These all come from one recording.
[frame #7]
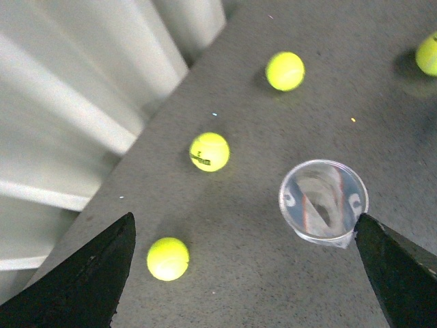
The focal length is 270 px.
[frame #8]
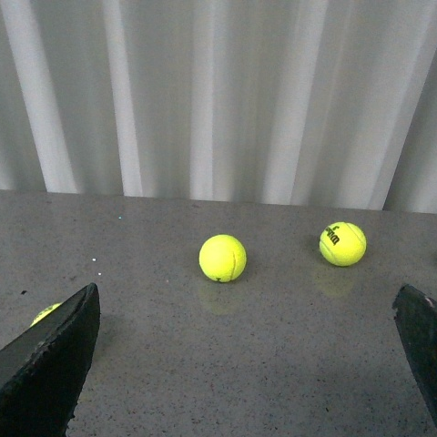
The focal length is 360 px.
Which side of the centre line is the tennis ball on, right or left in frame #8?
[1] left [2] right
[2]
